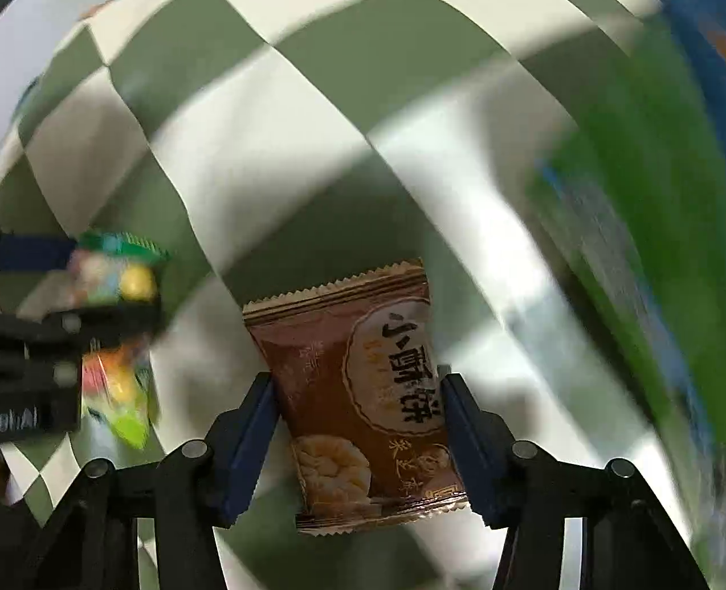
Input: How long would a straight line from the brown biscuit packet at (x=355, y=405) to the point at (x=327, y=163) be in inches? Format: JSON
Output: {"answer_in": 3.5}
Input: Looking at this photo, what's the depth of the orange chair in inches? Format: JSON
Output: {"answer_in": null}
Input: does the point at (x=252, y=148) exceed 2 inches in distance from the camera
Format: JSON
Output: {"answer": true}
